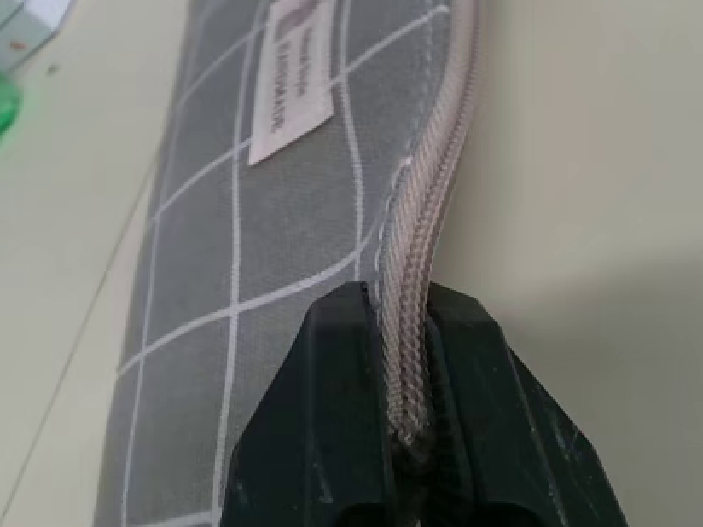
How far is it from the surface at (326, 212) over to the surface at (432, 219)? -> 3.8 cm
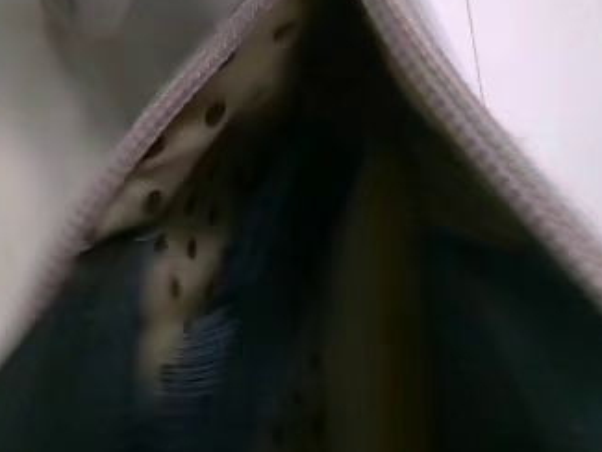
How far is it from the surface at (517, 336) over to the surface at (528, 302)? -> 0.4 cm
